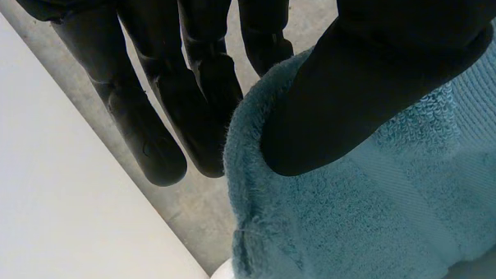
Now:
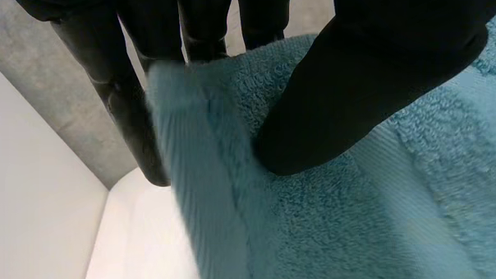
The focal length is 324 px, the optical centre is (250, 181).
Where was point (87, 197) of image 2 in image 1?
out of view
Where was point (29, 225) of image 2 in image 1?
out of view
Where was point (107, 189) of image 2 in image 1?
[208, 276]
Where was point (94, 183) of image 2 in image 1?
[196, 269]
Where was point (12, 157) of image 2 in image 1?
[128, 252]
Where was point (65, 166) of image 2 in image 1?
[171, 256]
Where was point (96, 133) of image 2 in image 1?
[200, 222]
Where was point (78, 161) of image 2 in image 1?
[183, 249]
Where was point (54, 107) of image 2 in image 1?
[166, 200]
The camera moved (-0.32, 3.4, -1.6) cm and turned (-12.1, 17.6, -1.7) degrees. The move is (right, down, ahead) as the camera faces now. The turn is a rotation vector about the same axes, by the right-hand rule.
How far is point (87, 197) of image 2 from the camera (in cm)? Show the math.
Same point in image 1: out of view, so can't triangulate
Estimated depth ~ 53.5 cm
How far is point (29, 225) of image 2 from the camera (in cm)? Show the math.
Same point in image 1: out of view, so can't triangulate
Estimated depth ~ 36.5 cm
